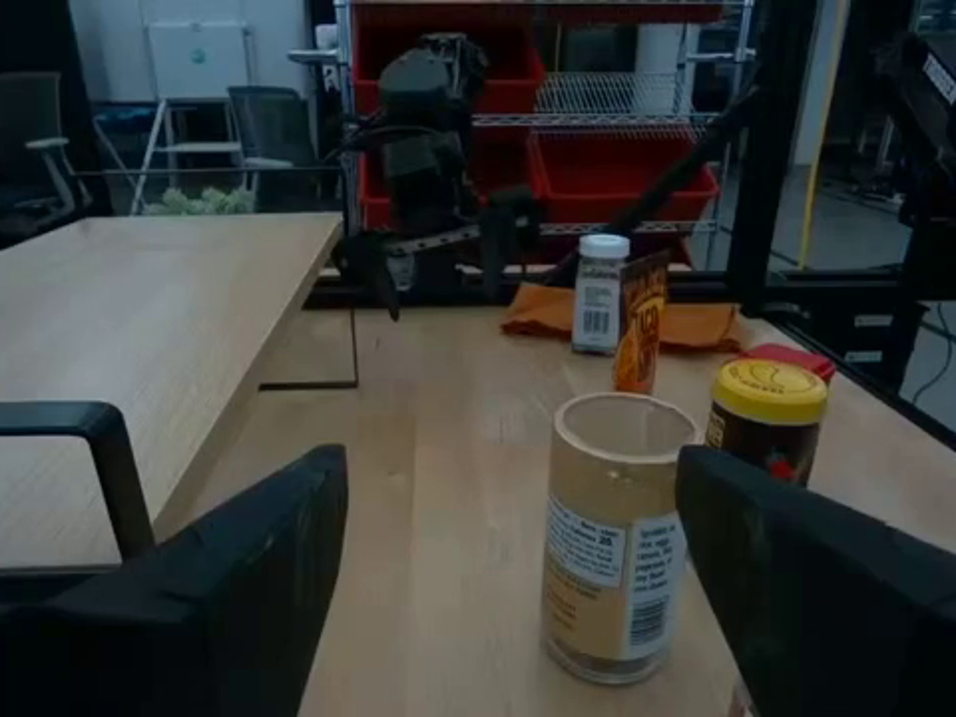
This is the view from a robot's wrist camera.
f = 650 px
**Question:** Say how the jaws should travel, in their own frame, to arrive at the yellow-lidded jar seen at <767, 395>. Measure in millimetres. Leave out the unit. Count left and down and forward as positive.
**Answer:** [-130, 57, 172]

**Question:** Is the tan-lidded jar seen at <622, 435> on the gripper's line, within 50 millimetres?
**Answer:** nope

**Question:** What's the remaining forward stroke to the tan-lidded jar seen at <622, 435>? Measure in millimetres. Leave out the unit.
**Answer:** 152

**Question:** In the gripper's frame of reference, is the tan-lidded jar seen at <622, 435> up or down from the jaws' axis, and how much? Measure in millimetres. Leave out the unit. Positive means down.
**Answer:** 67

